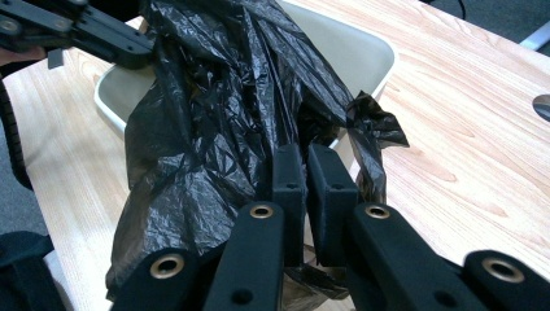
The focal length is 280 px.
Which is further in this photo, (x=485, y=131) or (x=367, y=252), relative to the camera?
(x=485, y=131)

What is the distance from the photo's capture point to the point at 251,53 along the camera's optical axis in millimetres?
169

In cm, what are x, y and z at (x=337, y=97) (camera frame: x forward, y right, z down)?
(16.2, 3.6, -3.3)

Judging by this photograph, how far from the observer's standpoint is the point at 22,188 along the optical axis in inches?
40.44

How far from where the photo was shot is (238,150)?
0.146m

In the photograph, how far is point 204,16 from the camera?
18.8 cm

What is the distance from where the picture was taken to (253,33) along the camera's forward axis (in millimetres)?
173

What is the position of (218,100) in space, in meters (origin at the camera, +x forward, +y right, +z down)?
(0.167, -0.033, -0.033)

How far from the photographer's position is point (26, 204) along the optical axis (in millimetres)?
996

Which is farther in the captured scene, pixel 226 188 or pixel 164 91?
pixel 164 91

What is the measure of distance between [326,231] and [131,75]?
20.1cm

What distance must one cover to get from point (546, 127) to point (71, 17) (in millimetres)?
452

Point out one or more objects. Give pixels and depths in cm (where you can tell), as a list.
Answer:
- bin [350,52]: 21.1 cm
- film [214,130]

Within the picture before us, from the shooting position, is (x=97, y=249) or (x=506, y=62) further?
(x=506, y=62)

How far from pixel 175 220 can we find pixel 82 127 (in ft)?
1.070

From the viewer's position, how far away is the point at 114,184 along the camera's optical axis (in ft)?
1.009

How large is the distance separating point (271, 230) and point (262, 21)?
15.0cm

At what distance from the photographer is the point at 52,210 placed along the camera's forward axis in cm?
29.6
